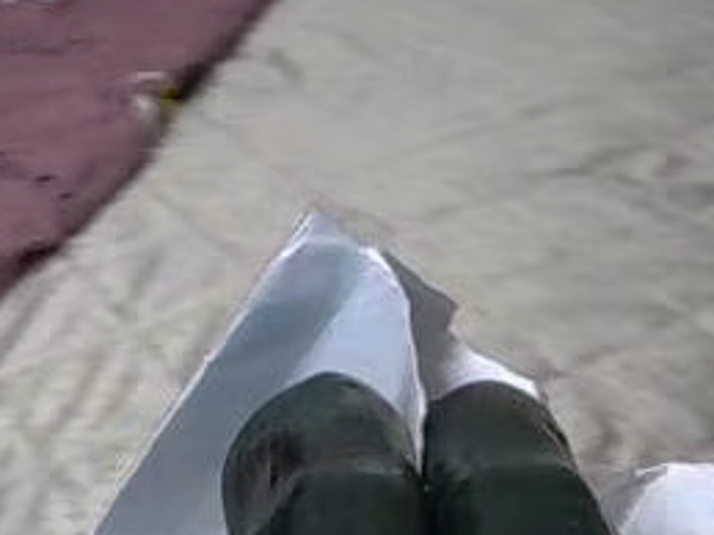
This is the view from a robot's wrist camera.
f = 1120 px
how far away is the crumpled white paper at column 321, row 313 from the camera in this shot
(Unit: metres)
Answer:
0.117 meters
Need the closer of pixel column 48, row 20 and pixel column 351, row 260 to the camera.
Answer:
pixel column 351, row 260
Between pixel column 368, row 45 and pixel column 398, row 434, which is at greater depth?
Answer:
pixel column 368, row 45
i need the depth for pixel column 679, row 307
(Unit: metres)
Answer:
0.724 meters
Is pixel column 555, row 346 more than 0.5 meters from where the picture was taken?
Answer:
yes
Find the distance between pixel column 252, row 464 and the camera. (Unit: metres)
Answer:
0.090 meters
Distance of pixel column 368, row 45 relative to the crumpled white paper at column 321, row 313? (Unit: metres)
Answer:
1.005 meters
